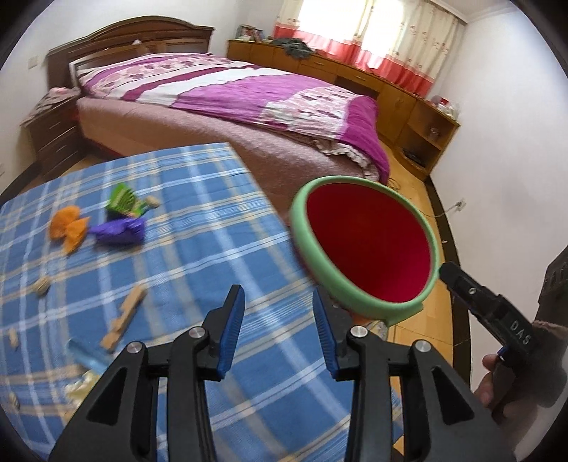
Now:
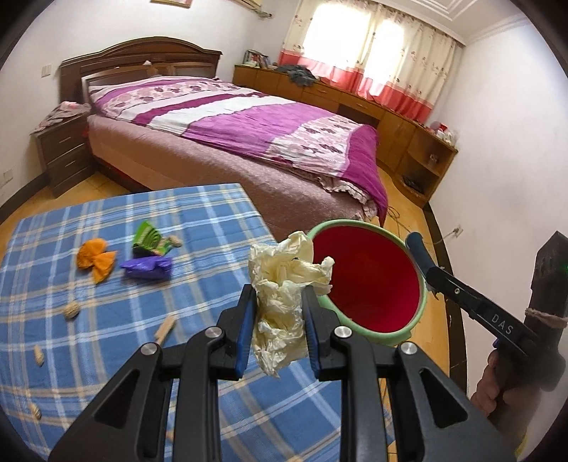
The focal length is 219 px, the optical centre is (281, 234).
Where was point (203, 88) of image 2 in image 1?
[195, 62]
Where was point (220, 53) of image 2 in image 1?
[212, 29]
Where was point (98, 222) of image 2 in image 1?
[75, 191]
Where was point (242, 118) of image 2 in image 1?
[235, 87]
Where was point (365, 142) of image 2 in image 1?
[364, 110]
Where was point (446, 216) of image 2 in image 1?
[449, 190]
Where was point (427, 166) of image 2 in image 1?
[429, 139]
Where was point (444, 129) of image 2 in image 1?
[446, 103]
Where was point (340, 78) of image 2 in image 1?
[338, 50]
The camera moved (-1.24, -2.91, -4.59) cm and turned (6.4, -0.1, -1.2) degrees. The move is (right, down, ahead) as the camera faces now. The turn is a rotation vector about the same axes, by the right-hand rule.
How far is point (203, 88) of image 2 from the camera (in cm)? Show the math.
Same point in image 1: (195, 62)
Lens distortion: too large to triangulate
Depth ≈ 164.6 cm
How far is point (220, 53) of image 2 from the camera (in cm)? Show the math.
Same point in image 1: (212, 29)
Lens distortion: too large to triangulate
Depth ≈ 209.5 cm
